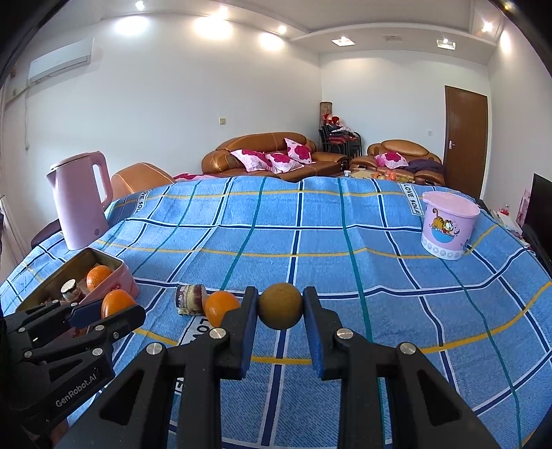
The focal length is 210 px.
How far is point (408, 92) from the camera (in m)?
2.651
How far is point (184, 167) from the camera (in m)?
2.294
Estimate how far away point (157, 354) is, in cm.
5.9
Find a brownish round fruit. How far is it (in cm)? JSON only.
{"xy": [280, 305], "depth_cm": 10.8}
